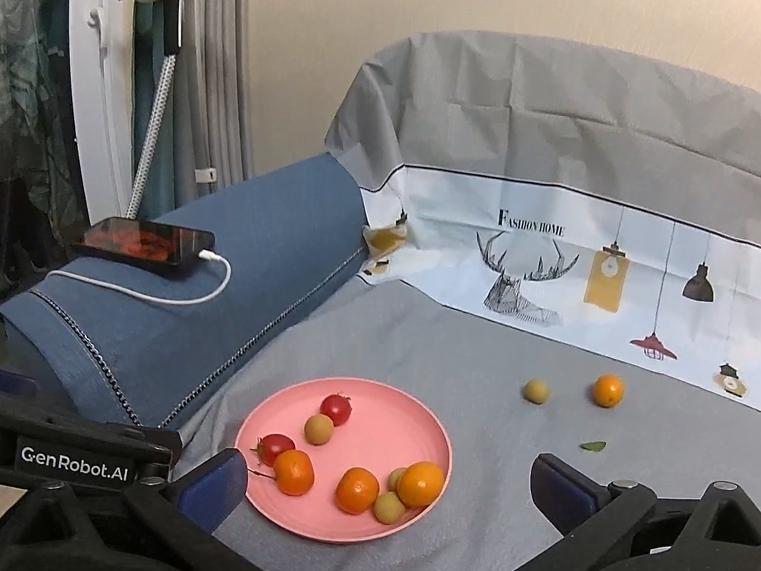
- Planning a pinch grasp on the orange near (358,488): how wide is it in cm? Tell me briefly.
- 3.3 cm, roughly.
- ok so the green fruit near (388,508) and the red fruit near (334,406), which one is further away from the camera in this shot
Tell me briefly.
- Farther: the red fruit
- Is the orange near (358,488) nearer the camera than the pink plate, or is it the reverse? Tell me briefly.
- Closer: the orange
